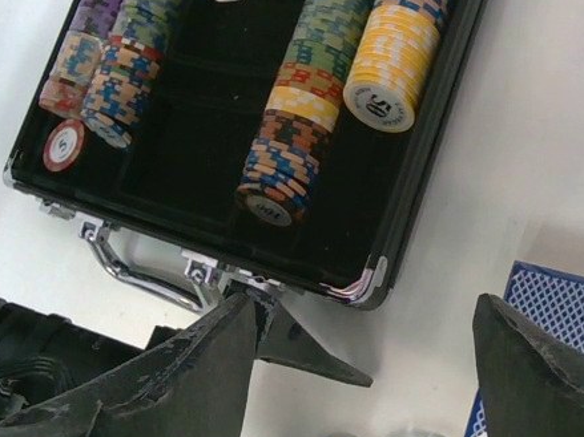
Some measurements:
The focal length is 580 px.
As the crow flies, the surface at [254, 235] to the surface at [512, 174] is 14.0 cm.
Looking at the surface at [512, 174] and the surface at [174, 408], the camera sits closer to the surface at [174, 408].
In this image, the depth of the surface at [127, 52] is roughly 38.3 cm.
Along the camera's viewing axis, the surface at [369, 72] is 28.1 cm out.
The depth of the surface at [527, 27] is 29.3 cm.
